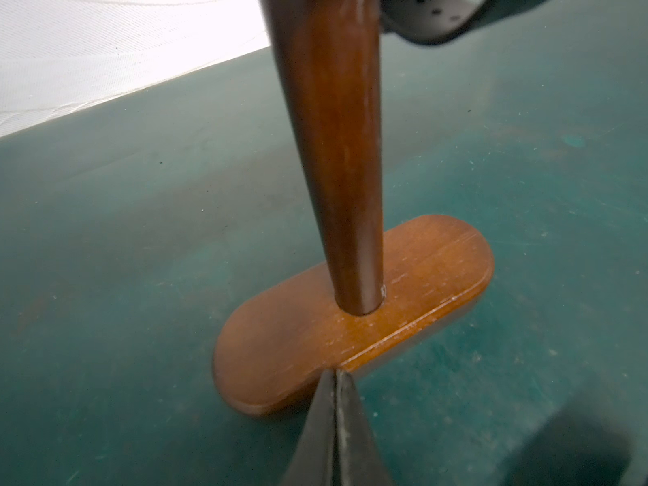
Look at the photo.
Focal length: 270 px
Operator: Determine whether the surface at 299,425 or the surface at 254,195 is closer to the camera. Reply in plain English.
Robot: Of the two, the surface at 299,425 and the surface at 254,195, the one nearest the camera is the surface at 299,425.
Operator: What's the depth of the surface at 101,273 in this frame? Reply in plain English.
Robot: The camera is separated from the surface at 101,273 by 165 mm.
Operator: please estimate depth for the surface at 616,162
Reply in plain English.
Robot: Seen from the camera, the surface at 616,162 lies at a depth of 149 mm.
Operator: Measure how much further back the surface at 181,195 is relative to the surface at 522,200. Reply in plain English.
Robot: The distance from the camera to the surface at 181,195 exceeds that to the surface at 522,200 by 53 mm.
